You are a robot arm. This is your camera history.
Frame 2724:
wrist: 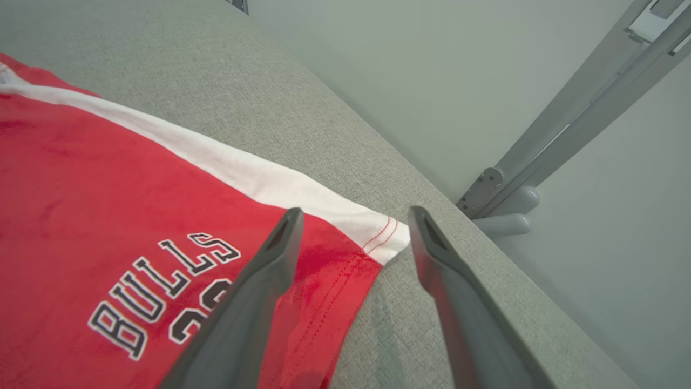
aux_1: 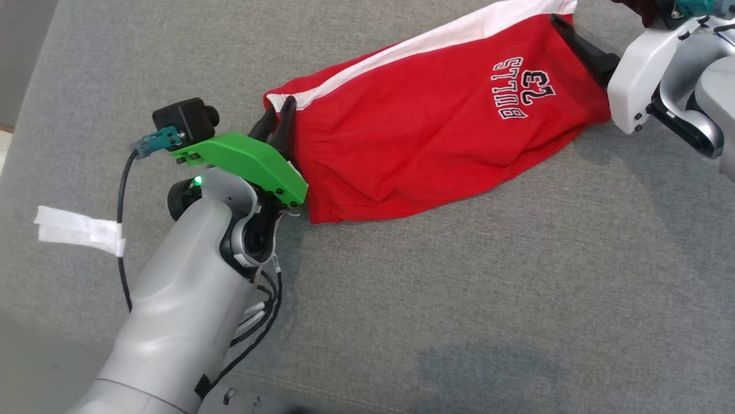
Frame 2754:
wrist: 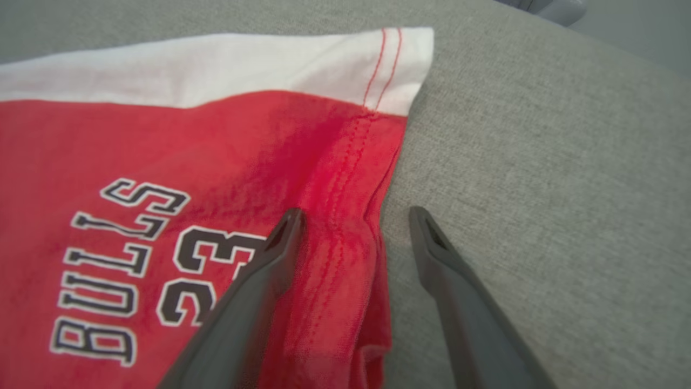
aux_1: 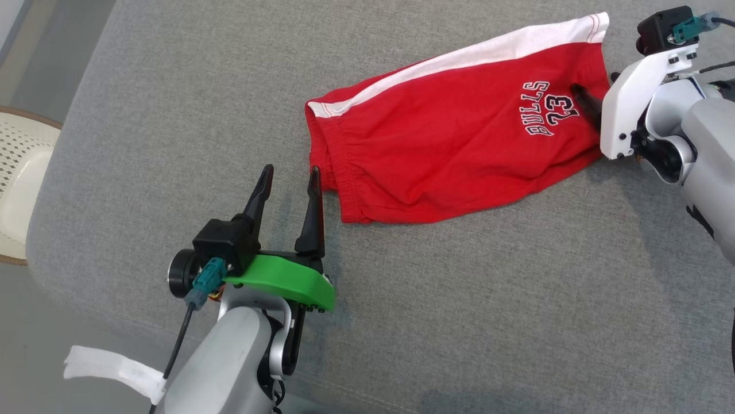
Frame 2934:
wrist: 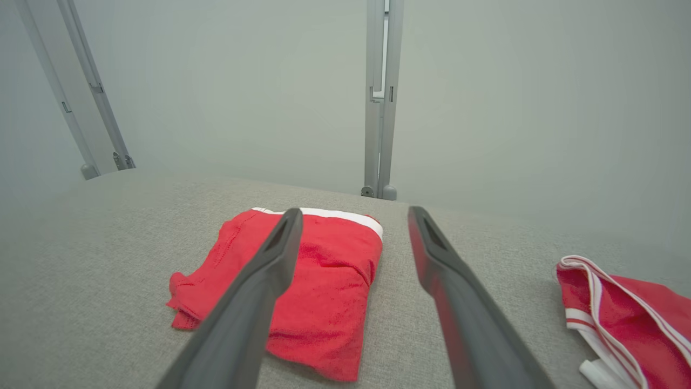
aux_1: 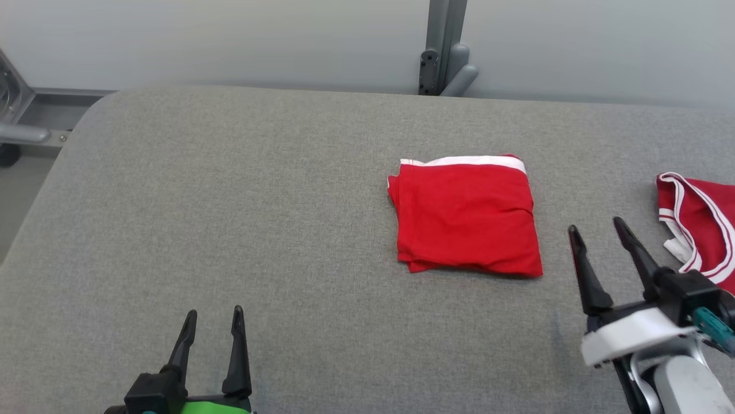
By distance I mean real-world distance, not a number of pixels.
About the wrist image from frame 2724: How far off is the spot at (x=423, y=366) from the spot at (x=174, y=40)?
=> Around 34.7 cm
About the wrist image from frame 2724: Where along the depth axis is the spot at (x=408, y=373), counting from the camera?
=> Around 13.5 cm
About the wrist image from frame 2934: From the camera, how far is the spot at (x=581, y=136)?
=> Around 49.9 cm
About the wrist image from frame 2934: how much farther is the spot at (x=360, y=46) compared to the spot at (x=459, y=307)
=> Around 47.7 cm
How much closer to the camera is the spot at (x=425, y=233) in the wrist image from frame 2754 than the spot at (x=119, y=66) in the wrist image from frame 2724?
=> 13.1 cm
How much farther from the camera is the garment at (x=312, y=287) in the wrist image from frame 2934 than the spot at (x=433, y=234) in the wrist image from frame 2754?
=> 13.1 cm
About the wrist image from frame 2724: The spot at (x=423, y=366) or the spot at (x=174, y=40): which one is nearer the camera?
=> The spot at (x=423, y=366)
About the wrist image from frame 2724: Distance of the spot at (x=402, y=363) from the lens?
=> Around 13.8 cm
